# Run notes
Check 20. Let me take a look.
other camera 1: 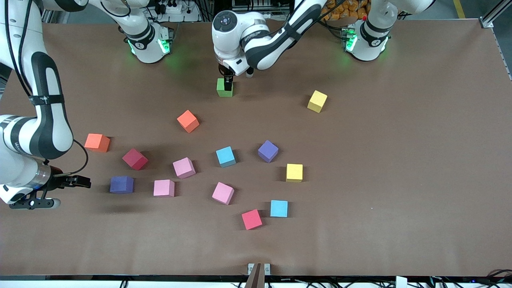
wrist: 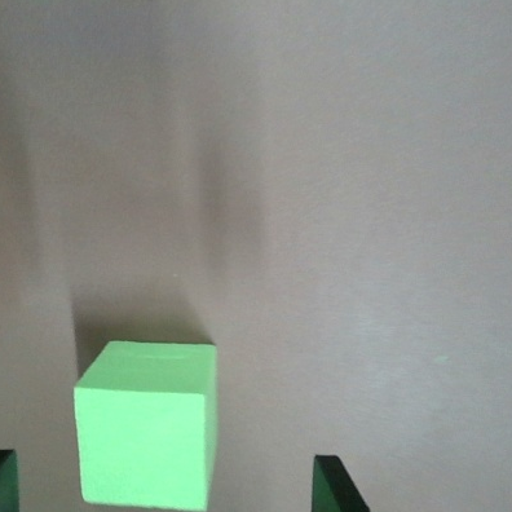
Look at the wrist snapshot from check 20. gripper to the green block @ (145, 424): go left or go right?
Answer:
Left.
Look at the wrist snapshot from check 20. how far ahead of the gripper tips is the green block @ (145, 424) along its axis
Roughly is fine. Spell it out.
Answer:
Five centimetres.
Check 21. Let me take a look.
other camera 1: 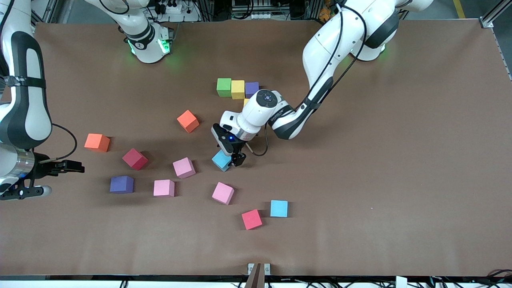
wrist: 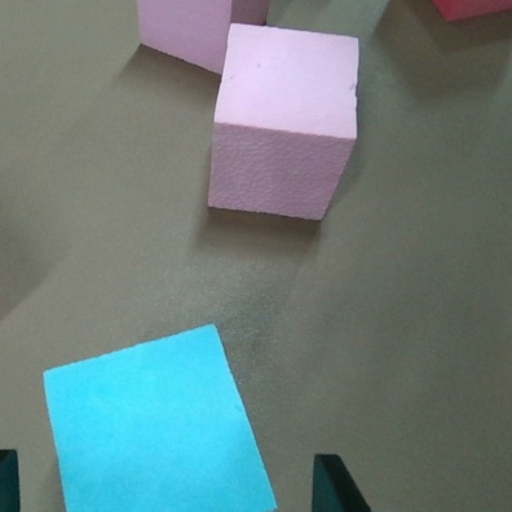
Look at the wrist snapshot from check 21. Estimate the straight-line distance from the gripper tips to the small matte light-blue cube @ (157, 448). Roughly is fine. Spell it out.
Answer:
Two centimetres.
